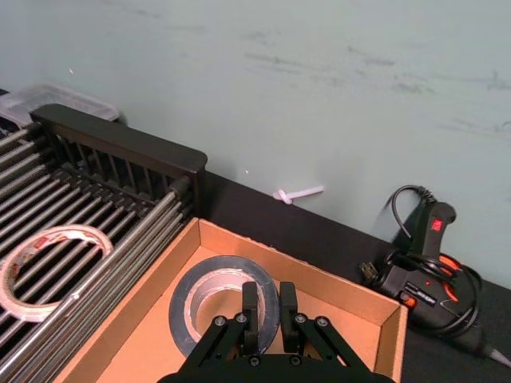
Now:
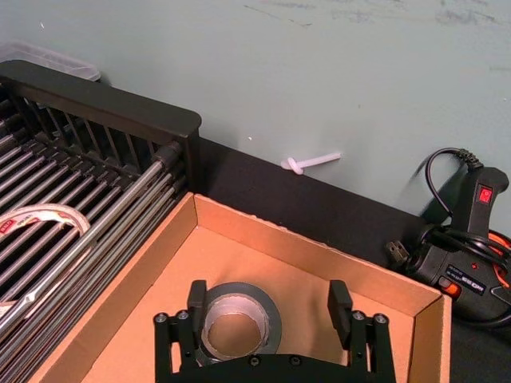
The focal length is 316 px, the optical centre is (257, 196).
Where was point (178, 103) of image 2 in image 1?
[186, 140]
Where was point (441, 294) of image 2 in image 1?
[400, 305]
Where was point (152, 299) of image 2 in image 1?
[160, 307]
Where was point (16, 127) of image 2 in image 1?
[48, 158]
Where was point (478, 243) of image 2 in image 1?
[431, 264]
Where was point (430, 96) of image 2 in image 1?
[392, 144]
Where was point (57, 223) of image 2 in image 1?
[81, 241]
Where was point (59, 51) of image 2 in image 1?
[84, 92]
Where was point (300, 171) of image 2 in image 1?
[289, 201]
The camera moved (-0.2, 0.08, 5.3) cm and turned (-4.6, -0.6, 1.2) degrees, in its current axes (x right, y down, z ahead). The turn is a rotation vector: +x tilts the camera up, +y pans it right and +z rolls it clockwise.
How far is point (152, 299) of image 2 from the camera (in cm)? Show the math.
Match in image 1: (160, 307)
Lens distortion: small
Without the rotation = (160, 307) rotated by (4.6, 0.6, -1.2) degrees = (168, 281)
Shift in y = 281 - 299 = -18 px
Pixels from centre = 281 - 196 = 85 px
Depth = (focal length · move down - pixels from centre · move ahead) / shift = (316 · 0.08 - 85 · 5.3) / (-18) = (25.28 - 450.5) / (-18) = -425.22 / (-18) = 23.6 cm
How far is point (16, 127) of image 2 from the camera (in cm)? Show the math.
Match in image 1: (48, 158)
Lens distortion: small
Without the rotation = (48, 158) rotated by (4.6, 0.6, -1.2) degrees = (49, 137)
Shift in x = 49 - 16 = 33 px
Pixels from centre = 49 - 257 = -208 px
Depth = (focal length · move right - pixels from centre · move ahead) / shift = (316 · (-0.2) - (-208) · 5.3) / 33 = (-63.2 - (-1102.4)) / 33 = 1039.2 / 33 = 31.5 cm
